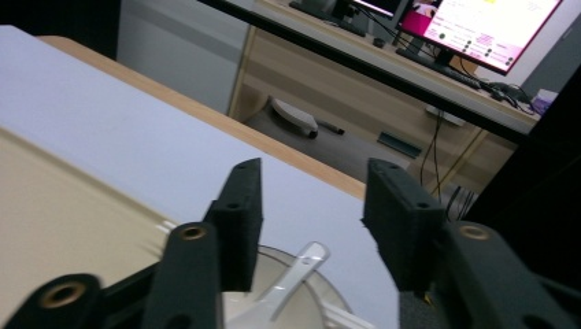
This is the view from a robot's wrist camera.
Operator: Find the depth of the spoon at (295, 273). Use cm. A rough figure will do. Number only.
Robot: 23
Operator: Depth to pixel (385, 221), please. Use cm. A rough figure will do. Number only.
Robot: 8
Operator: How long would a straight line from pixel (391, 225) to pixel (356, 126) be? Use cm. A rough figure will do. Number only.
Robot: 143
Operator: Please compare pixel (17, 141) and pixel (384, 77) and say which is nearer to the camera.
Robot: pixel (17, 141)
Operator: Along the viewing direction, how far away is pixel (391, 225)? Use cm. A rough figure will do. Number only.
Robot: 8
